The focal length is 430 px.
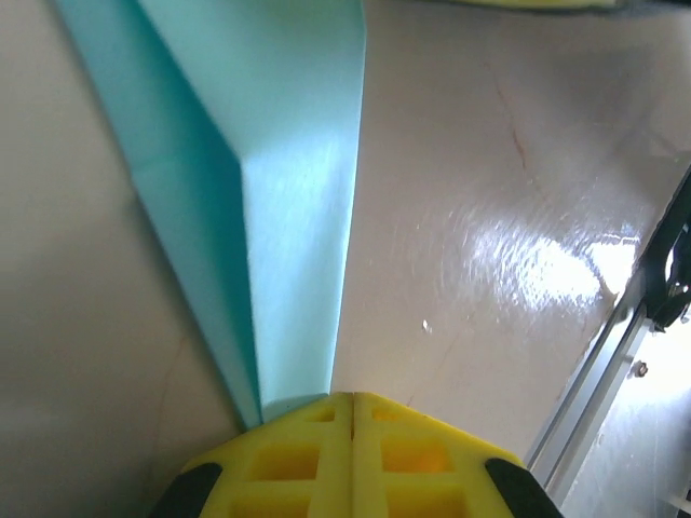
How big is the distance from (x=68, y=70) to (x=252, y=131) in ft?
0.08

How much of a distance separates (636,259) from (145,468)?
0.25 meters

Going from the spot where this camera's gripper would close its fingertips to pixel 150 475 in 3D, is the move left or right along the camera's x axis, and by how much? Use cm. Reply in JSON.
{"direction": "left", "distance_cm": 3.3}

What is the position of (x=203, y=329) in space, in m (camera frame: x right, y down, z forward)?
(-0.023, 0.012, 0.069)

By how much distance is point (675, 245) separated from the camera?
0.25 m

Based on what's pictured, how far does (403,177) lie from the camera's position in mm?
95

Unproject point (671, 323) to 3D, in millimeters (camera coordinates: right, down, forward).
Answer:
(201, 40, 260)

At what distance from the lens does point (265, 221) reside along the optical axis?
7.0 centimetres

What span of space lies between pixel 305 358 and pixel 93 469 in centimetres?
3.8

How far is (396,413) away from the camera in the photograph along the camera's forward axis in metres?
0.08

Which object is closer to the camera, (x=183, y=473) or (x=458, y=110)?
(x=183, y=473)

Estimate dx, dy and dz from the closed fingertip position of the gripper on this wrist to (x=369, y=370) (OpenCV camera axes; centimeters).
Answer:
(0.4, -0.9, 0.6)

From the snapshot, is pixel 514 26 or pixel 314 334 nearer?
pixel 314 334

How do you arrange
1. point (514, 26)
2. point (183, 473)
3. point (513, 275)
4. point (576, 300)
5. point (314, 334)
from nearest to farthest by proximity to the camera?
point (183, 473) → point (314, 334) → point (514, 26) → point (513, 275) → point (576, 300)

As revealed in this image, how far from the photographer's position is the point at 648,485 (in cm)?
36.7

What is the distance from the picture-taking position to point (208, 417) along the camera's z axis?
0.07 metres

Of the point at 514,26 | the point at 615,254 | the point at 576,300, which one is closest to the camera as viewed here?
the point at 514,26

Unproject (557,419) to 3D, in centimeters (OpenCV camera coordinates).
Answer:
(9.7, 7.4, 19.3)

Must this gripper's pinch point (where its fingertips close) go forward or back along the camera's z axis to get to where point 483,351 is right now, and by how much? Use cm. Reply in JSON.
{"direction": "forward", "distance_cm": 4.0}

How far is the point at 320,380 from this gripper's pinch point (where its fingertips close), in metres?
0.01

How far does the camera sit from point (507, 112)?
117mm

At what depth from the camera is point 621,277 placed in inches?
8.42

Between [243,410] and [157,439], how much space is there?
1.5cm

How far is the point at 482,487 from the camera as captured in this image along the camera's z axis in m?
0.06

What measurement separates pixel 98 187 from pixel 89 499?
4.6 centimetres

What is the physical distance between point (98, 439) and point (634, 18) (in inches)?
8.53

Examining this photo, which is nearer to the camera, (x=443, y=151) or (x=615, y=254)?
(x=443, y=151)
